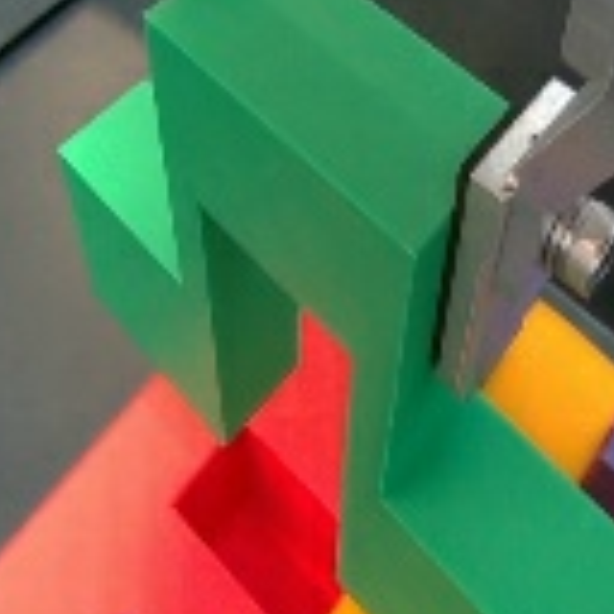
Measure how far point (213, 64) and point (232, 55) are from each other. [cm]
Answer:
0.4
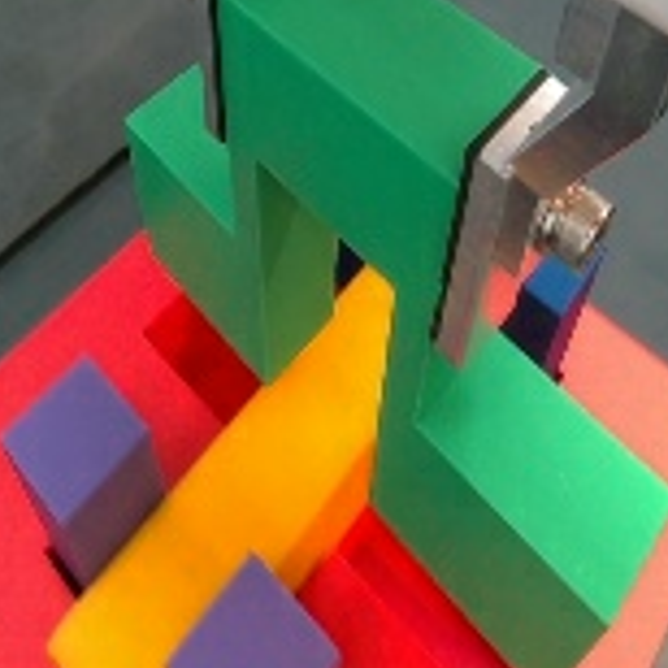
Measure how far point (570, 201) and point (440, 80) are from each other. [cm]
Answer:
3.5
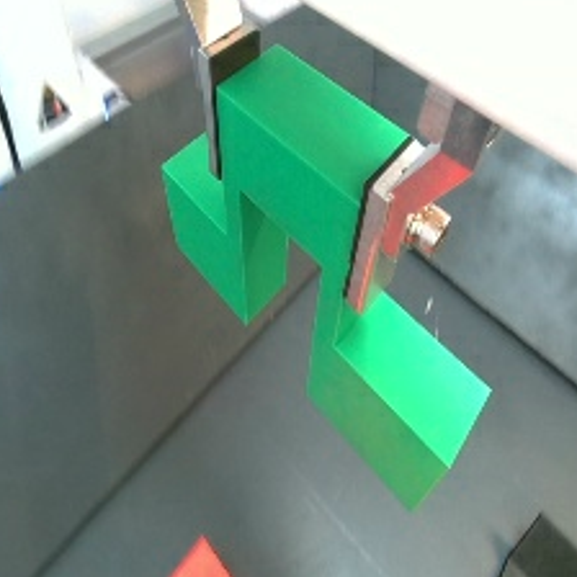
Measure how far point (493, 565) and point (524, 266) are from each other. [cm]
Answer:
23.7
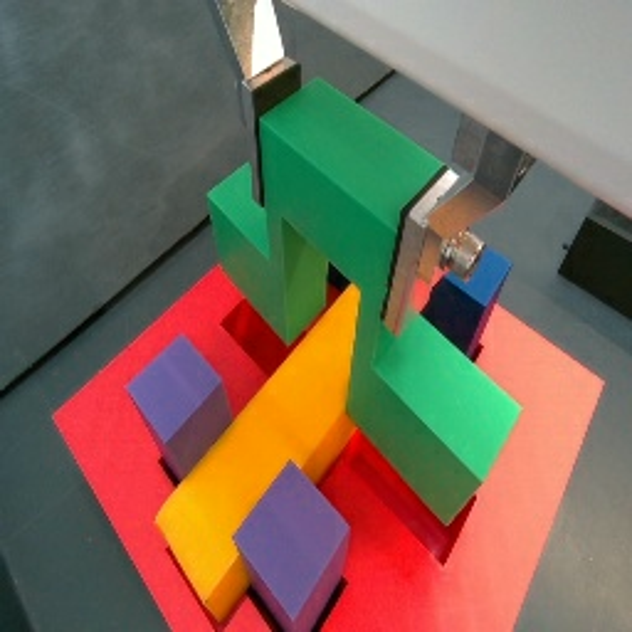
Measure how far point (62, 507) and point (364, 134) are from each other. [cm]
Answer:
25.5
